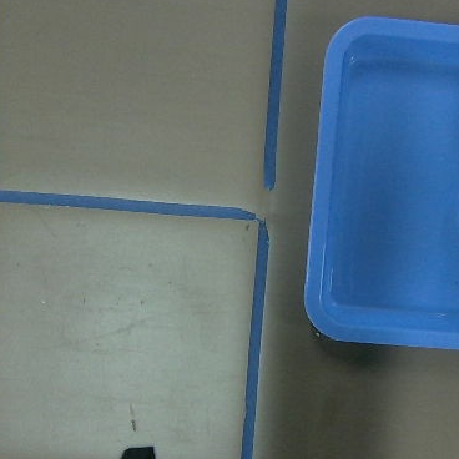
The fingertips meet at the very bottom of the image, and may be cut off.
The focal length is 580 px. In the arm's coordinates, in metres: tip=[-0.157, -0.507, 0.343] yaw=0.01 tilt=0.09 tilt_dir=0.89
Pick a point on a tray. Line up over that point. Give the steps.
Tray: at (439, 111)
Going straight down, the gripper lands at: (286, 291)
Error right in the image ≈ 0.137 m
Error up in the image ≈ 0.155 m
Image right, in the arm's axes = (cos(yaw), sin(yaw)) = (cos(0.01), sin(0.01)) = (1.000, 0.010)
Image up, in the arm's axes = (-sin(yaw), cos(yaw)) = (-0.010, 1.000)
Move = error right × image right + error up × image up = 0.137 × (1.000, 0.010) + 0.155 × (-0.010, 1.000) = (0.135, 0.156) m
New position = tip + move = (-0.157, -0.507) + (0.135, 0.156) = (-0.022, -0.351) m
Length of the move = √(0.135² + 0.156²) = 0.206 m
Already lined up (within 0.02 m)? 0.206 ≥ 0.02, so no
